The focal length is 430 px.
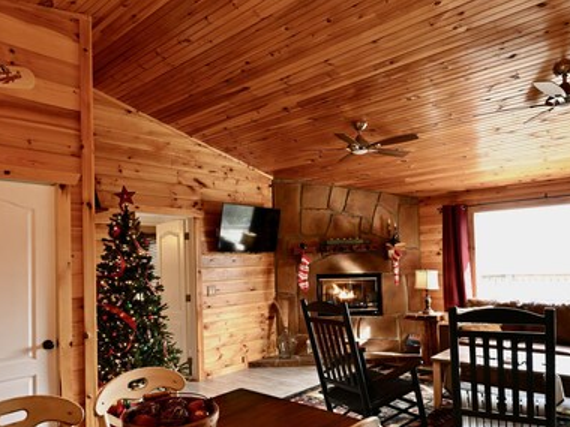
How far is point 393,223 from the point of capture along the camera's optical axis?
22.7ft

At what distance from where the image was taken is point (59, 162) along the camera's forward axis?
288 centimetres

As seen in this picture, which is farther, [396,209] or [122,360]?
[396,209]

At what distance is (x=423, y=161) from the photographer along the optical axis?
5.35 m

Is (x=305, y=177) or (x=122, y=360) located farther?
(x=305, y=177)

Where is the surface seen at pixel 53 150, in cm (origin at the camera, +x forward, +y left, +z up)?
(287, 155, 41)

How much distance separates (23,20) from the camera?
2854 mm

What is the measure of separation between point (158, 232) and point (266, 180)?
1673mm

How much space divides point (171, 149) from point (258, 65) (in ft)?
6.21

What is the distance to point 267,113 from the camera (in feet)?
14.7

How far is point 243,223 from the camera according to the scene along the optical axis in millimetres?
5638

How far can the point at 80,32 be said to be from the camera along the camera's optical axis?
10.2ft

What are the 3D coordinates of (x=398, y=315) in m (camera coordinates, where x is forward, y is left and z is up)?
(6.29, -1.66, -1.52)

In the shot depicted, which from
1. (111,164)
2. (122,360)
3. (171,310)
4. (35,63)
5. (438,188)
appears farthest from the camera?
(438,188)

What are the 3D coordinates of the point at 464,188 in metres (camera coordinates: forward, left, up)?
(6.63, -2.70, 0.36)

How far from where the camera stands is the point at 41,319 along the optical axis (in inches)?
106

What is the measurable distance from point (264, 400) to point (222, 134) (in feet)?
12.0

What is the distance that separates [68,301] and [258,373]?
3.16 meters

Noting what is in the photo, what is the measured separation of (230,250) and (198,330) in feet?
3.50

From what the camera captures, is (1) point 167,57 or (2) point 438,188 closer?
(1) point 167,57

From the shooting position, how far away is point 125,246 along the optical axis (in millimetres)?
3654

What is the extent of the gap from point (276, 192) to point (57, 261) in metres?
3.79

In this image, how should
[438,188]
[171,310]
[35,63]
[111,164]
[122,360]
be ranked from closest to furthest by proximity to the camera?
[35,63] < [122,360] < [111,164] < [171,310] < [438,188]
